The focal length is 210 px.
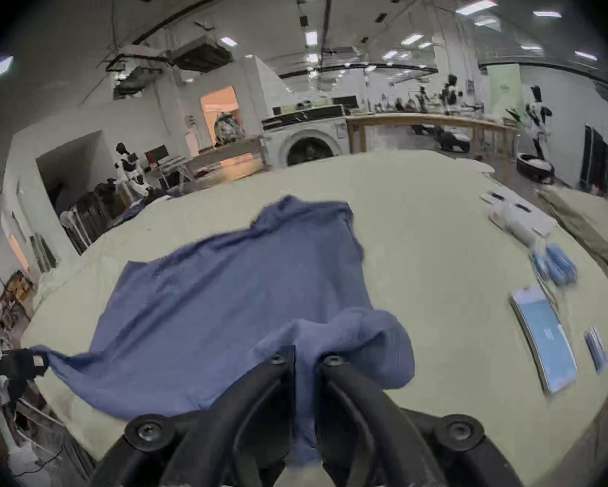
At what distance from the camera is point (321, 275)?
31.6 cm

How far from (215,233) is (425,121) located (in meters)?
1.59

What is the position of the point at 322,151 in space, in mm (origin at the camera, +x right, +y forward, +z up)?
(137, 1446, 679)

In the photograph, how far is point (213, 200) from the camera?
0.80 m

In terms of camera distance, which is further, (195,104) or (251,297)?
(195,104)

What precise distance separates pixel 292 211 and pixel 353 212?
143mm

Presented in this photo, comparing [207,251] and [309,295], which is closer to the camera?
[309,295]

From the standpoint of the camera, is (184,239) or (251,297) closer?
(251,297)

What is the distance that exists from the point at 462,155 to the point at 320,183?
4.02m

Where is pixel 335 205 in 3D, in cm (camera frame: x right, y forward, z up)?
(7.0, 45.4, 8.4)

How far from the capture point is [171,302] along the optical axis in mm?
335

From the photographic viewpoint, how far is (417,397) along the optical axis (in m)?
0.15

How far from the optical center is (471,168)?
628mm

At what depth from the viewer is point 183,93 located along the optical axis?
4.56m

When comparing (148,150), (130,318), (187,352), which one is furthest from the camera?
(148,150)

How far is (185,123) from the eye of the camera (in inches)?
192.21

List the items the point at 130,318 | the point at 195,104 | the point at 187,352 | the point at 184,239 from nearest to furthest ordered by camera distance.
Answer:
the point at 187,352, the point at 130,318, the point at 184,239, the point at 195,104

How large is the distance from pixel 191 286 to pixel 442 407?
0.43 m

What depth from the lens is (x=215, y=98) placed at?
16.517 ft

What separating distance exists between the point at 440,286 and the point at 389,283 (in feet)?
0.26

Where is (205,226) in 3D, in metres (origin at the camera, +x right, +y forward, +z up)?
(-0.295, 0.580, 0.053)

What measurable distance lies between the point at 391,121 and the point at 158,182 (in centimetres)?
576.3

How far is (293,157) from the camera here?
4.844 ft
